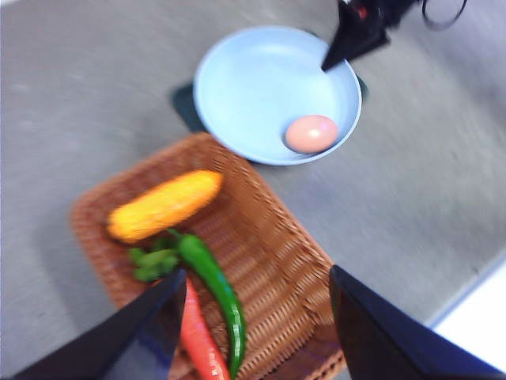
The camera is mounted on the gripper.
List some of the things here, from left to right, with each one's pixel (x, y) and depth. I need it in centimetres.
yellow corn: [170, 203], 40.5 cm
dark green mat: [182, 99], 54.6 cm
green chili pepper: [193, 251], 38.7 cm
red chili pepper: [207, 359], 34.7 cm
light blue plate: [254, 82], 53.3 cm
brown woven basket: [278, 273], 42.0 cm
pink oval object: [313, 134], 46.2 cm

